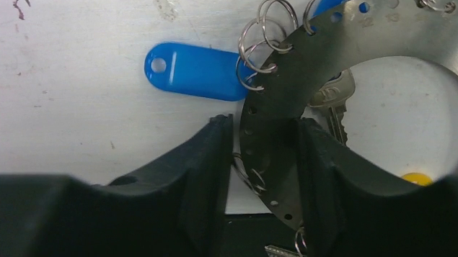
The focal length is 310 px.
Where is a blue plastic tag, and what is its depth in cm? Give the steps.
Location: (194, 70)
Endpoints: (144, 62), (236, 77)
Apparent size = √((236 - 144)² + (77 - 62)²) = 93 px
Actual size ≈ 4.1 cm
Distance = focal length · actual size / apparent size = 310 · 4.1 / 93 = 13.7 cm
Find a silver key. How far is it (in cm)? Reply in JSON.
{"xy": [334, 101], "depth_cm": 14.4}
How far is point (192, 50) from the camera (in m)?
0.136
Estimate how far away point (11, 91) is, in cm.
14.3
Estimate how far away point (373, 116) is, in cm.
15.3
